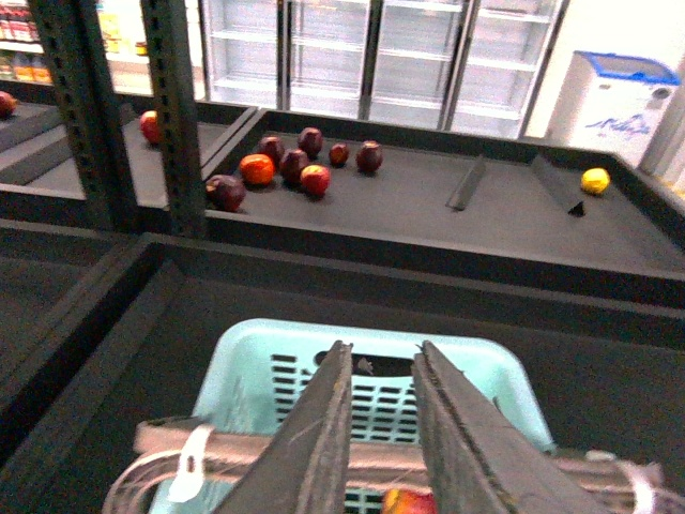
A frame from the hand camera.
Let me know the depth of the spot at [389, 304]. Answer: The depth is 29.1 inches.
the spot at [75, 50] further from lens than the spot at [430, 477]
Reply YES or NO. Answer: YES.
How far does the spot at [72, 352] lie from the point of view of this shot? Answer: 21.9 inches, roughly.
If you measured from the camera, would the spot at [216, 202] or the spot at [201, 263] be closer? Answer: The spot at [201, 263], I think.
